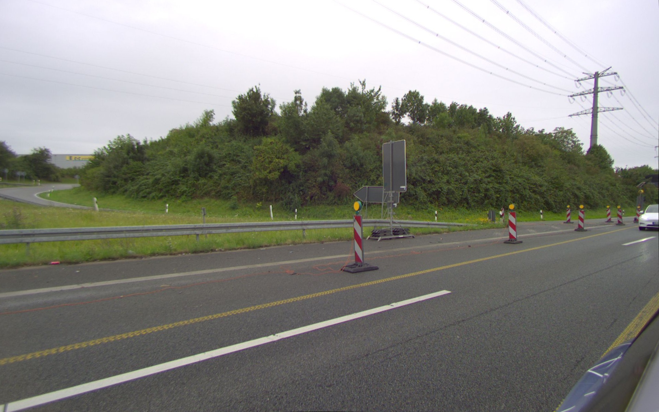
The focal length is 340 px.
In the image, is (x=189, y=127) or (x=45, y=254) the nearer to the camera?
(x=45, y=254)

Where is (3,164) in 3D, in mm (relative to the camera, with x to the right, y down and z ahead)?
(-67793, -7532, 71877)

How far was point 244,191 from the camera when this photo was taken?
3475 centimetres

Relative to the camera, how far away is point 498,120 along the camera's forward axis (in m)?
66.6

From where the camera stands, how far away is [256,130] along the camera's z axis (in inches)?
1806

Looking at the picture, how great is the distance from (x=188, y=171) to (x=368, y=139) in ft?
65.9

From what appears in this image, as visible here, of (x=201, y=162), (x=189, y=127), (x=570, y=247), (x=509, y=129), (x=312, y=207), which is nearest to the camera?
(x=570, y=247)

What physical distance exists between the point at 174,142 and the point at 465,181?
1538 inches

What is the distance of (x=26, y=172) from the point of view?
76.6 meters

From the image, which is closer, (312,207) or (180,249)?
(180,249)

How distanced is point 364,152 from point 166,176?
21.0 m

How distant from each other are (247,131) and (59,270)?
4089 cm

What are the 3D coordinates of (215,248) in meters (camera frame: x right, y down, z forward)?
(-3.29, 1.33, 10.21)

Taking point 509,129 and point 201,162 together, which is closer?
point 201,162

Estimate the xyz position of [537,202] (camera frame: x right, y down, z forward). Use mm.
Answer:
(25391, 43, 40740)

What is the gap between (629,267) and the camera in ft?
26.3

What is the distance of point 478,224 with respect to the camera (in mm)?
20881

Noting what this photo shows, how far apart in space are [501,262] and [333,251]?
14.6 ft

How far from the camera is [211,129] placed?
46.1m

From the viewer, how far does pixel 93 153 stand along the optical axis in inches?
2124

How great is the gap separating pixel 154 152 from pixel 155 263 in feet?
136

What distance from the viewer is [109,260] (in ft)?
27.7

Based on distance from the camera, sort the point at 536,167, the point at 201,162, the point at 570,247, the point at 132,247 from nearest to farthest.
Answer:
the point at 132,247, the point at 570,247, the point at 201,162, the point at 536,167
